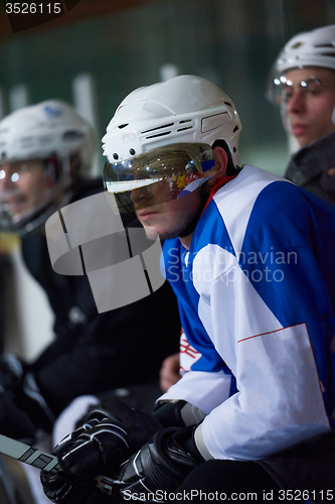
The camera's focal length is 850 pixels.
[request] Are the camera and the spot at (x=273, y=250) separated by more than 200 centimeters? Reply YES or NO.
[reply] NO
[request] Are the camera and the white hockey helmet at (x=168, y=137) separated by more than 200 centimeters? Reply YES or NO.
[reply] NO
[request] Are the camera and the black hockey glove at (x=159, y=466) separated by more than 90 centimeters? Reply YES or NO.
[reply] YES
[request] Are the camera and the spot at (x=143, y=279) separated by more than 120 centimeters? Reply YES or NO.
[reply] YES
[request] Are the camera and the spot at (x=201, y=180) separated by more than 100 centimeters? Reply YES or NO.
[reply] YES
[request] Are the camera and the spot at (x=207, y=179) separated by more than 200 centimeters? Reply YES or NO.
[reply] NO
